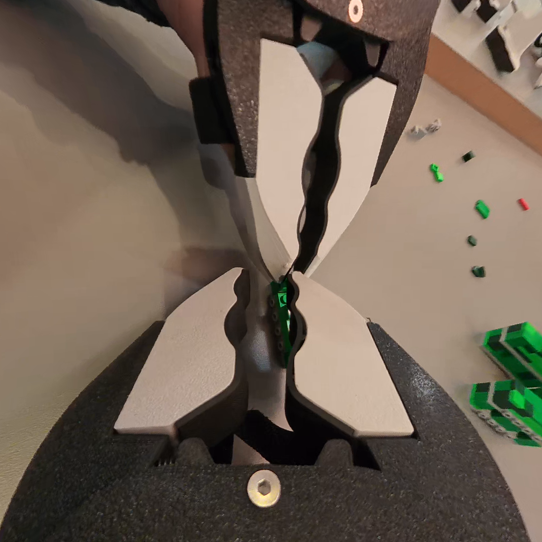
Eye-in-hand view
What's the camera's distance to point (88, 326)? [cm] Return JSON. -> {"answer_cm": 11.8}
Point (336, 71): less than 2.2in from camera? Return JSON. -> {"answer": false}
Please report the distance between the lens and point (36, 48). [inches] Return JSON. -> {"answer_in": 6.2}
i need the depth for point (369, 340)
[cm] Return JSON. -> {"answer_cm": 8.5}
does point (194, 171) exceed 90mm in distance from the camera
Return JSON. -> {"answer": true}
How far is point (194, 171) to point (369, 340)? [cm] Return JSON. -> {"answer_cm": 13.9}
